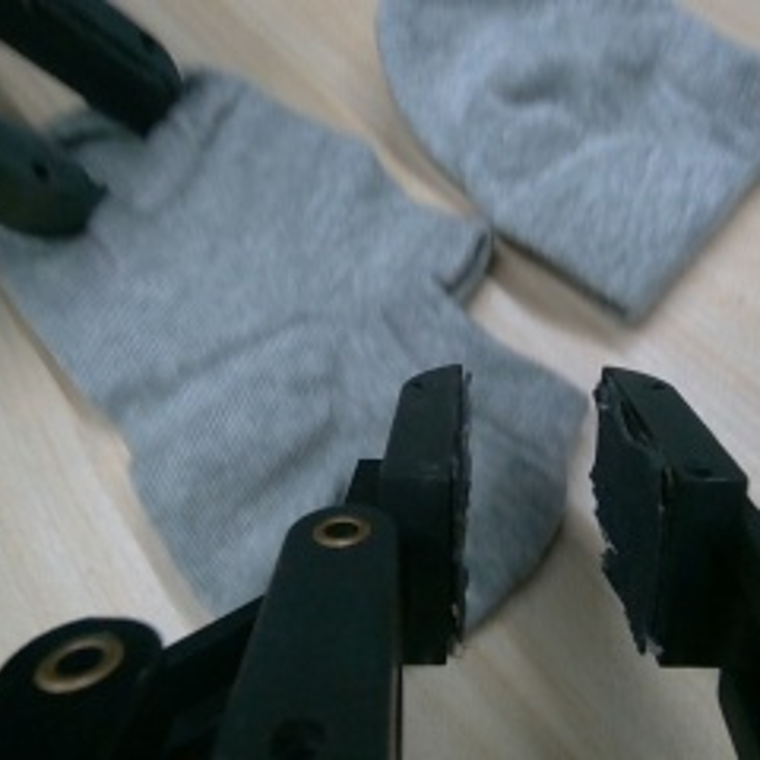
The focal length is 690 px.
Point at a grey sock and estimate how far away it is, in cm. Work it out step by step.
Location: (239, 311)
Endpoints: (134, 458), (486, 238)
Size in pixels = √((486 - 134)² + (458 - 238)²) = 415 px
Real size ≈ 8.1 cm
Distance from the camera = focal length · real size / size in pixels = 690 · 8.1 / 415 = 13.5 cm
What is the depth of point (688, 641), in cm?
7.0
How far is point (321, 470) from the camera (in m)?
0.11
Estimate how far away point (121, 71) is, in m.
0.15
